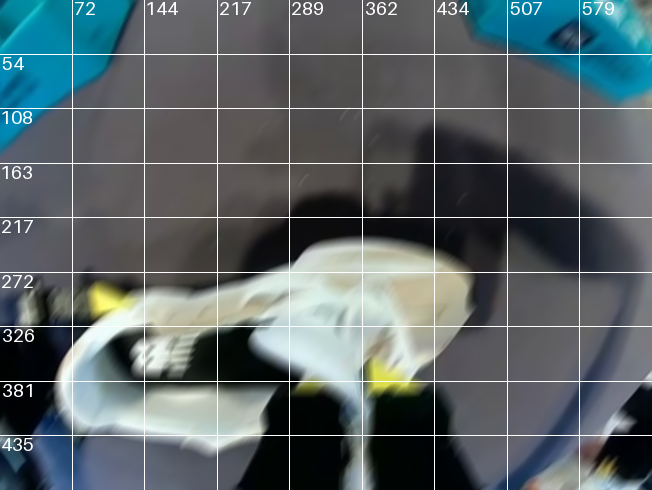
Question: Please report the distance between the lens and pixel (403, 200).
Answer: 21.8 centimeters.

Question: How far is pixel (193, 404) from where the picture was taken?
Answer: 16.4 centimeters.

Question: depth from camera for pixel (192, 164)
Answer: 20.5 centimeters.

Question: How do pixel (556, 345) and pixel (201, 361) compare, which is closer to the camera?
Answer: Pixel (201, 361).

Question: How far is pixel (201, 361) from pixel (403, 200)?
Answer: 19.4 centimeters.

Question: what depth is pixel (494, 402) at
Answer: 23.0 centimeters.

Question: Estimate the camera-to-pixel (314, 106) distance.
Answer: 21.1 centimeters.

